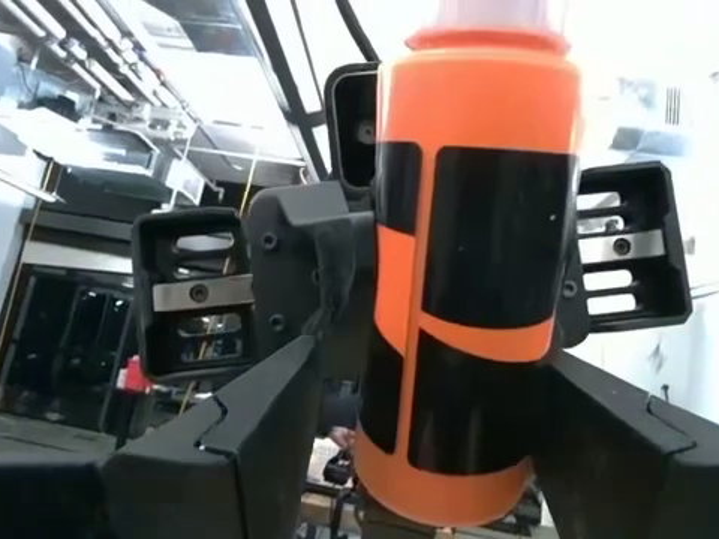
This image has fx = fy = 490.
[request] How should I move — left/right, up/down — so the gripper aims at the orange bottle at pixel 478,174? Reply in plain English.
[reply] 0.5 centimetres right and 4.4 centimetres up to line up with the orange bottle at pixel 478,174.
